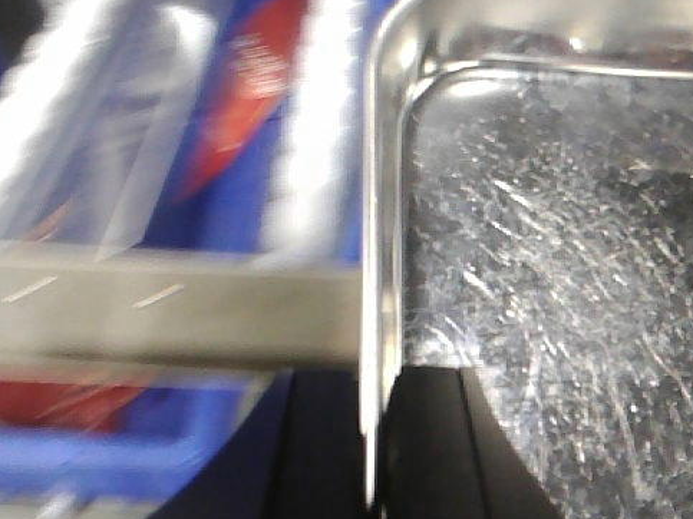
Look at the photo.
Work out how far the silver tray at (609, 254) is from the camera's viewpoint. roughly 20.0cm
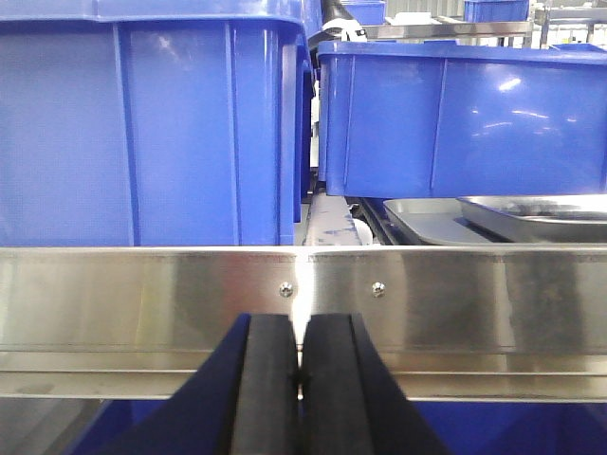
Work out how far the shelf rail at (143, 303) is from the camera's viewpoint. roughly 28.5cm
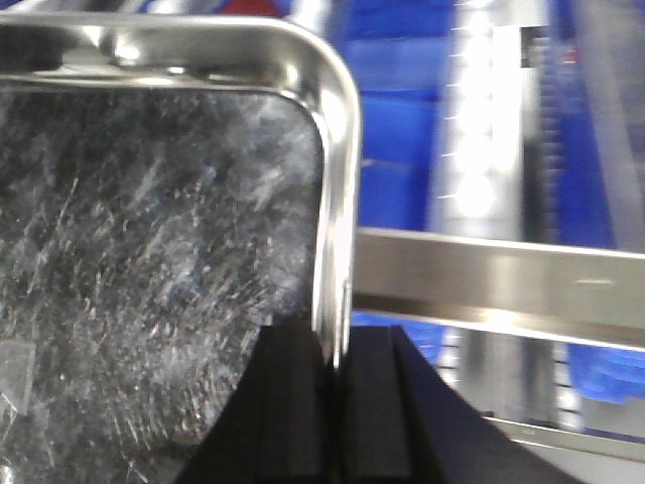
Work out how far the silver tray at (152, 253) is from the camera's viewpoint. roughly 17.1cm
